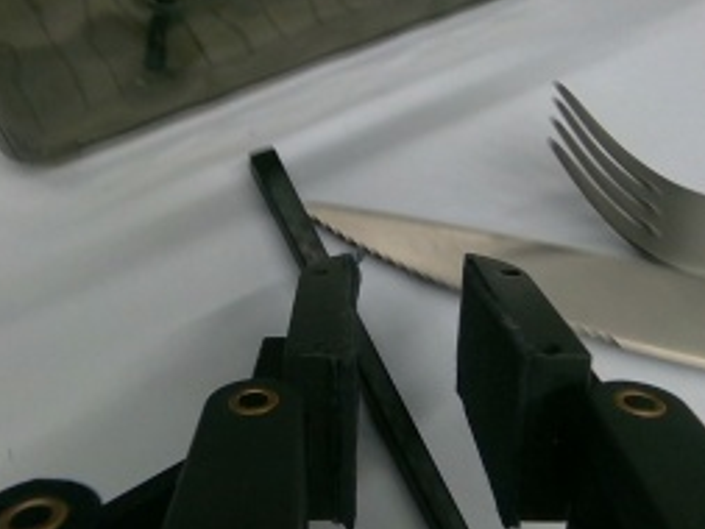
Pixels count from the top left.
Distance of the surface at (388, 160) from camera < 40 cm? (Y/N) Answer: Y
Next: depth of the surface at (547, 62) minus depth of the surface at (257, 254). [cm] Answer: Approximately 3.1 cm
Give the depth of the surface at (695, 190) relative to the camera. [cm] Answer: Approximately 14.8 cm
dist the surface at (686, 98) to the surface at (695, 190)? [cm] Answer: Approximately 3.0 cm
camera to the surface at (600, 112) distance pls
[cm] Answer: Approximately 15.7 cm
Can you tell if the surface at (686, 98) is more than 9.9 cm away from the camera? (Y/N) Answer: Y
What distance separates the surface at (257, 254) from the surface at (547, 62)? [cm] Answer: Approximately 9.6 cm
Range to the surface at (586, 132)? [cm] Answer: Approximately 15.1 cm
